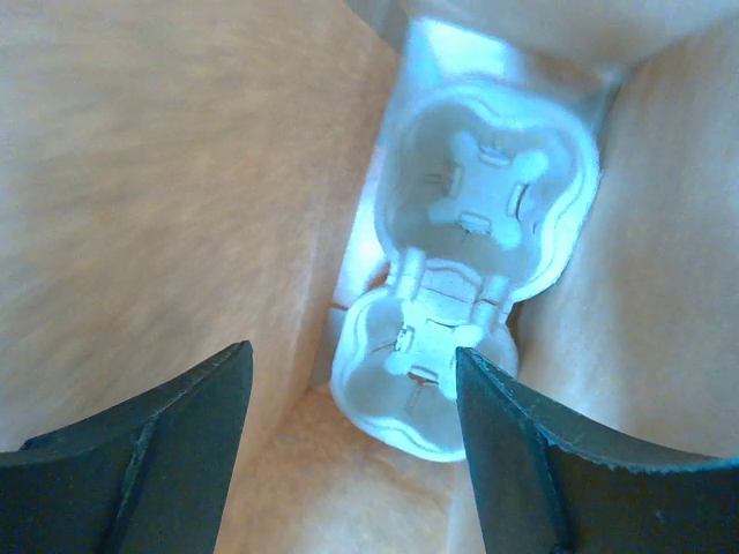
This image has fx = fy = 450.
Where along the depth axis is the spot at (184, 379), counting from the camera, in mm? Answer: That's 107 millimeters.
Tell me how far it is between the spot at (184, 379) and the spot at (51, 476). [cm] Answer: It's about 5.2 centimeters.
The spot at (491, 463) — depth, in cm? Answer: Roughly 10.3 centimeters from the viewpoint.
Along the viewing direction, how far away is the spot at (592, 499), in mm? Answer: Estimated at 57 millimeters.
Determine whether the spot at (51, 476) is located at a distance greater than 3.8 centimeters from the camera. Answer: Yep.
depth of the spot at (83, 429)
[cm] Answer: It's about 7.9 centimeters away.
